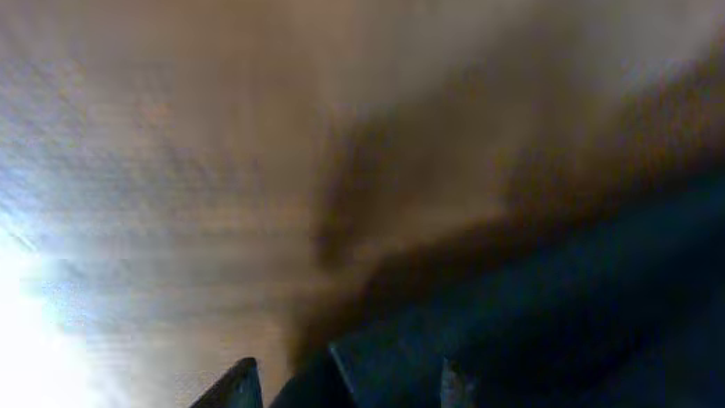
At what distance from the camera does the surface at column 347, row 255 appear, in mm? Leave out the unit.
120
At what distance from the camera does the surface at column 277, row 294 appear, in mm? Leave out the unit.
121
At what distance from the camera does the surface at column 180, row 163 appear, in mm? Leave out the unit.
100
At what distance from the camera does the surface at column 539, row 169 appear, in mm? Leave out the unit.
123
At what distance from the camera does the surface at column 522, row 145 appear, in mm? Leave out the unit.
119
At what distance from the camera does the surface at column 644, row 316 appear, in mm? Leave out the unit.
139
